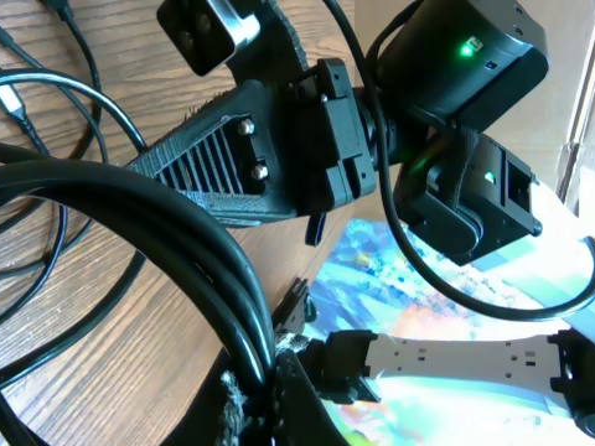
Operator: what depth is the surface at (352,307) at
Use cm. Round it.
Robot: Maybe 124 cm.
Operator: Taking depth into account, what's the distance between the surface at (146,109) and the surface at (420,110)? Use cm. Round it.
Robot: About 21 cm apart.
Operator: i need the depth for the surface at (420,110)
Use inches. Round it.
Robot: 9 in.
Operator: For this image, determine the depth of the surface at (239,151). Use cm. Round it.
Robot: Around 18 cm.
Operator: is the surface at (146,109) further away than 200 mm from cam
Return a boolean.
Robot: True
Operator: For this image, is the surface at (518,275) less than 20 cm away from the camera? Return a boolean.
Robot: False
